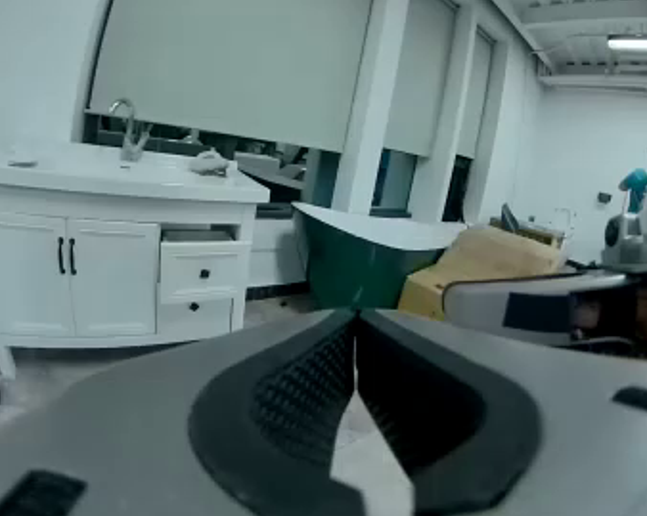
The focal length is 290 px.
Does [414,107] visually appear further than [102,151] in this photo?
Yes

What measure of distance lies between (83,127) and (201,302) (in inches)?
41.35

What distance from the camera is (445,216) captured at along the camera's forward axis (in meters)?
2.912

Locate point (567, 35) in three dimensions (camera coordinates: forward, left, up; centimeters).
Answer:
(199.0, -287.7, 239.3)

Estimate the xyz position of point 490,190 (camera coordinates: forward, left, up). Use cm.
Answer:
(292.0, -190.7, 69.0)

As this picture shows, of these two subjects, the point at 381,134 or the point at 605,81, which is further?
the point at 605,81

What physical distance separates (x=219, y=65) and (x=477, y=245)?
1.768 m

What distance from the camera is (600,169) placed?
2758mm

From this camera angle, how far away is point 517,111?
9.090ft

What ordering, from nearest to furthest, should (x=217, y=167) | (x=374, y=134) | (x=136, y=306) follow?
(x=136, y=306), (x=217, y=167), (x=374, y=134)

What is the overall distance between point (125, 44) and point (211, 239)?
42.29 inches

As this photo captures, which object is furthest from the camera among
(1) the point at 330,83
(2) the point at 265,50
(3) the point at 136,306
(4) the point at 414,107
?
(4) the point at 414,107

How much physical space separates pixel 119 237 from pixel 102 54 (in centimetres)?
97.1

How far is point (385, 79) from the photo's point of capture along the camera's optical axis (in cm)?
166.9

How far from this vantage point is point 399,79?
1.929 meters

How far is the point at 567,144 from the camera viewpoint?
2.992m

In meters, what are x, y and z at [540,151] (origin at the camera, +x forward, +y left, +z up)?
(3.282, -3.120, 1.345)

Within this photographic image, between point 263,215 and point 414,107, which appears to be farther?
point 414,107

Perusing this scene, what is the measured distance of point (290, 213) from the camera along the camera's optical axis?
6.000 ft

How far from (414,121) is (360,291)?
1615mm

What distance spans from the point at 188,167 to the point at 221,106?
448 mm

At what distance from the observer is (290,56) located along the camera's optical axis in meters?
1.443

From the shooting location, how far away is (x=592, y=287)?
0.374 ft
